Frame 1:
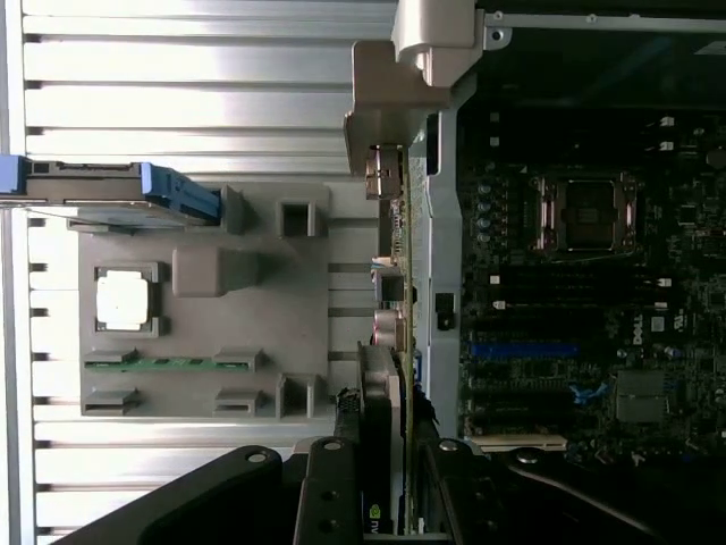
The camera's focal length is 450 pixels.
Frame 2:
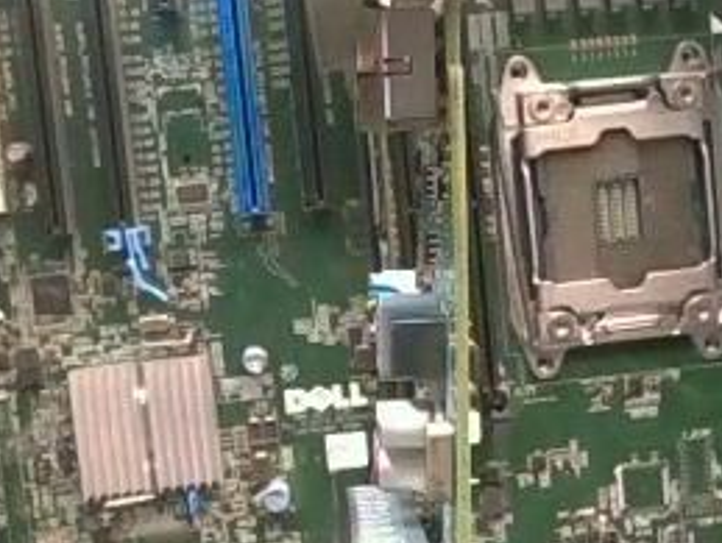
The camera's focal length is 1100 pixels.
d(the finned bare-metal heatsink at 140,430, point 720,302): 192 millimeters
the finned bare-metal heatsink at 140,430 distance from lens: 345 millimeters
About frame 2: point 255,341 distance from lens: 351 millimeters
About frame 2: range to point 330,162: 348 millimeters
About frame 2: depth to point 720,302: 359 millimeters
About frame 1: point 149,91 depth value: 392 millimeters
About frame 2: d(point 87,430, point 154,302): 46 millimeters
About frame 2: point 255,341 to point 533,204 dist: 99 millimeters
